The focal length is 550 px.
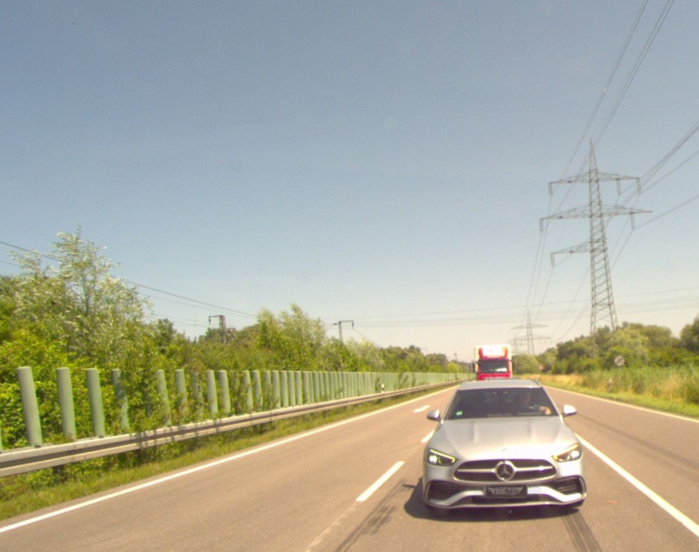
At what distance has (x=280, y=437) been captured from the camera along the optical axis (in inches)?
650

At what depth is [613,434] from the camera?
12315 millimetres

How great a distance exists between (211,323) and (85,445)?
183ft

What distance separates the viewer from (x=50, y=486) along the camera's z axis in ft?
31.5

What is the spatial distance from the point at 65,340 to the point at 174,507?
8.46m

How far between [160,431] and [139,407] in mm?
622

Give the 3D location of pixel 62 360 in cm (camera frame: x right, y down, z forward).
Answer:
(-615, 205, 1437)

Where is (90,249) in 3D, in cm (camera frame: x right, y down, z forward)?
(-604, -46, 1610)

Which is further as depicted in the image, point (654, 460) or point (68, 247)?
point (68, 247)

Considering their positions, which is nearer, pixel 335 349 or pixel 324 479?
pixel 324 479

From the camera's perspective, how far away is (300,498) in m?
7.91

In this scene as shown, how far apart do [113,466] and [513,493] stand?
847 centimetres

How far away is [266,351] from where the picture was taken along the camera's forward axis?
2504 cm

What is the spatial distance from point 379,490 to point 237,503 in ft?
6.43

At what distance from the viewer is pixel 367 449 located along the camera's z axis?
1261 centimetres

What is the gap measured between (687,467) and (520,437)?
3.93 m

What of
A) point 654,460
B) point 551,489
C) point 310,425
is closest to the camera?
point 551,489

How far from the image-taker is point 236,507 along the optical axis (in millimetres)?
7668

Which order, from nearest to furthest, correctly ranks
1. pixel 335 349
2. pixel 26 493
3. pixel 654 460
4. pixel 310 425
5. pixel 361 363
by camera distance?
1. pixel 654 460
2. pixel 26 493
3. pixel 310 425
4. pixel 335 349
5. pixel 361 363

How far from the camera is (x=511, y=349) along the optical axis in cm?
3734

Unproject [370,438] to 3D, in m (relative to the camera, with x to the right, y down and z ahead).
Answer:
(0.61, 4.42, 14.98)

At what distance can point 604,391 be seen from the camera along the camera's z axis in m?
33.5

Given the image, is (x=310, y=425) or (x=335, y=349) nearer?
(x=310, y=425)
